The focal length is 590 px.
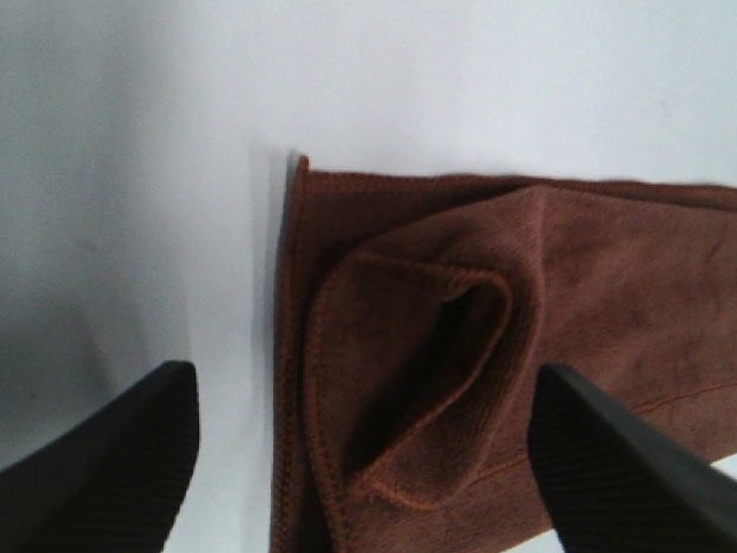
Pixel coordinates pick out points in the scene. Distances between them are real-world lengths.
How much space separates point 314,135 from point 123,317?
0.063 meters

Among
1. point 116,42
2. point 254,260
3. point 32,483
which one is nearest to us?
point 32,483

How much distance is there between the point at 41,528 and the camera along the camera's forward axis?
65 mm

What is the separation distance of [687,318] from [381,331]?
0.172 metres

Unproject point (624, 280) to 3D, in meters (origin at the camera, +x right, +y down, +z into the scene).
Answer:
(0.101, 0.002, 0.233)

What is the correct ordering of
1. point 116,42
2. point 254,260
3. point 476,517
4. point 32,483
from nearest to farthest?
point 32,483 → point 116,42 → point 254,260 → point 476,517

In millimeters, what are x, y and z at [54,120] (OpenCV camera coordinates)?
(-63, -31, 117)

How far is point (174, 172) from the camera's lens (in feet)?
0.431

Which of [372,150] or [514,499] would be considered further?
[514,499]

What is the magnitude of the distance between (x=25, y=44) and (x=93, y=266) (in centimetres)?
4.5

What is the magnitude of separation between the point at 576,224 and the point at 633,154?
1.70 inches

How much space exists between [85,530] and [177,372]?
1.45 inches

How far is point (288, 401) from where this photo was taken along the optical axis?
0.152m

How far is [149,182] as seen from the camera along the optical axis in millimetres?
129

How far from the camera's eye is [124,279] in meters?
0.128

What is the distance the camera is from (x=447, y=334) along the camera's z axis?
17.5 centimetres

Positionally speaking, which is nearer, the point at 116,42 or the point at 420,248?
the point at 116,42

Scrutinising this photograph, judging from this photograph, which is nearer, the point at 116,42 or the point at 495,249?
the point at 116,42

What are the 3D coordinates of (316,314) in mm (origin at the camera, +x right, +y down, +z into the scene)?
(-13, 10, 152)

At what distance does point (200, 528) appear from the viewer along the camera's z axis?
14.6 cm

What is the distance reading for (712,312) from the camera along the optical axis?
27.8 cm

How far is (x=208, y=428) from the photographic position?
0.471 ft

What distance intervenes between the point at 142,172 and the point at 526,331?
0.344 ft
